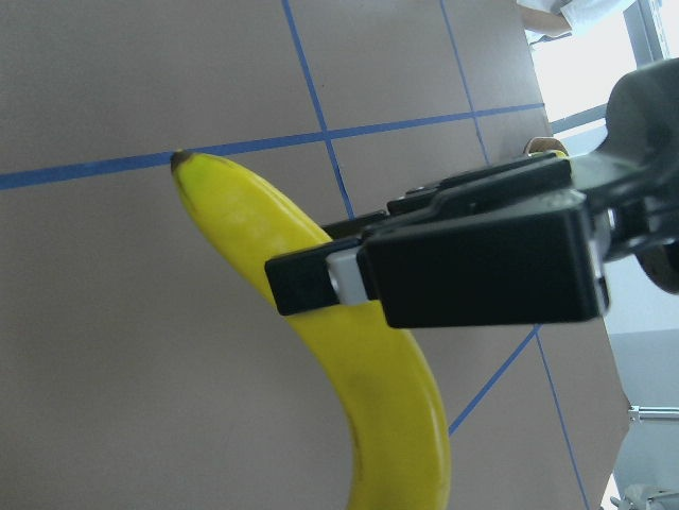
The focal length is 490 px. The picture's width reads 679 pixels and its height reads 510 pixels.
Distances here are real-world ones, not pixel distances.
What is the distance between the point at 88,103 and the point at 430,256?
330 millimetres

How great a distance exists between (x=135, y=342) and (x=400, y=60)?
537 mm

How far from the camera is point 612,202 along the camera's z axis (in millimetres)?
147

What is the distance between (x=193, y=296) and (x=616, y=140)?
325mm

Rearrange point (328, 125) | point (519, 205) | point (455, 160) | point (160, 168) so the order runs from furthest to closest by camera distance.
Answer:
point (455, 160) > point (328, 125) > point (160, 168) > point (519, 205)

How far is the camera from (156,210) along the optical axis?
1.280 feet

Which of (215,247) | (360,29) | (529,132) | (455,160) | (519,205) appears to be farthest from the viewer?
(529,132)

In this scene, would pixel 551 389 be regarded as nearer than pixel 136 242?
No

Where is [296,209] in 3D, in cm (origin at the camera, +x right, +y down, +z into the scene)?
(-1.7, -1.9, 19.6)

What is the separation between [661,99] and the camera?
0.154 m

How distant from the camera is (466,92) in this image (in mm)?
841

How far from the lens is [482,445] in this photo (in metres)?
0.687

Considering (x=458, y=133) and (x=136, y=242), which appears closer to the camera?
(x=136, y=242)

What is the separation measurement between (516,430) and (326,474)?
41.8 cm

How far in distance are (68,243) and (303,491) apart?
0.293 metres

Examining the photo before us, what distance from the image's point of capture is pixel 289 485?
43.9 cm

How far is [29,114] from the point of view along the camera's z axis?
1.093 feet

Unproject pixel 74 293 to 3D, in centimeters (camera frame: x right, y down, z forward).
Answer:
(-18.1, 2.5, 33.6)

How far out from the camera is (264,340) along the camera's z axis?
446 millimetres

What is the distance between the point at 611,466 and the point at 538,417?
1.260ft

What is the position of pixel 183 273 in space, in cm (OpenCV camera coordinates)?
(-12.6, 1.3, 39.8)

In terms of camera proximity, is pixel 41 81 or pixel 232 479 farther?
pixel 232 479

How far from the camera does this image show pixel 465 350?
0.695 metres
